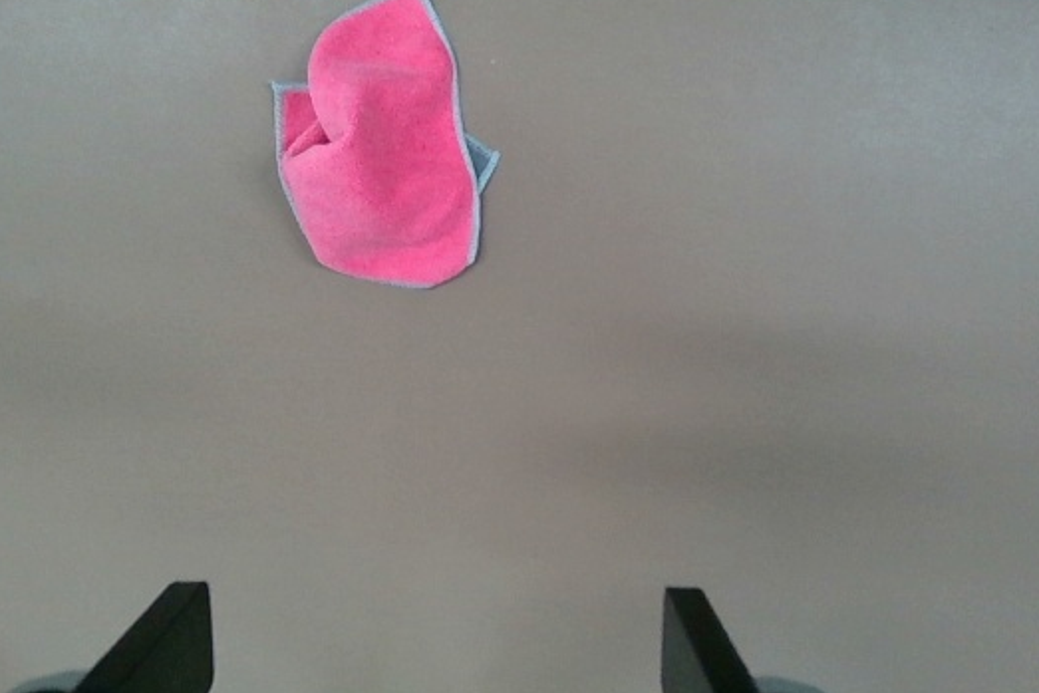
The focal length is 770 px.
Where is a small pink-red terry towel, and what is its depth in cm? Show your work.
Pixel: (382, 171)
Endpoints: (327, 27), (439, 282)
Apparent size = √((439 − 327)² + (282 − 27)²) = 279 px
Real size ≈ 19.2 cm
Depth = focal length × real size / apparent size = 770 × 19.2 / 279 = 53.0 cm
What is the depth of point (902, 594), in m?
0.64
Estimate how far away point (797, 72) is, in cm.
53.7
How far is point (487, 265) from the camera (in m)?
0.57
